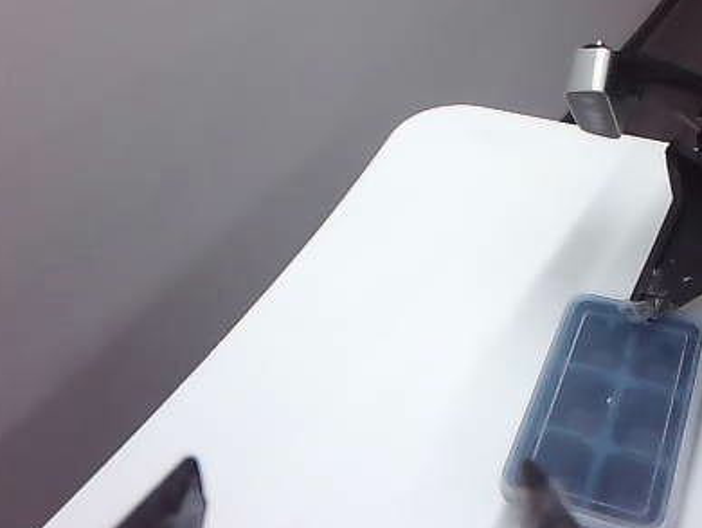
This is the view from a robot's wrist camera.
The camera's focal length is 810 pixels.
Operator: How long is a straight line from the fingertips to the covered ice cube tray at (609,420)? Reply in plain English.
Robot: Distance is 0.29 metres.
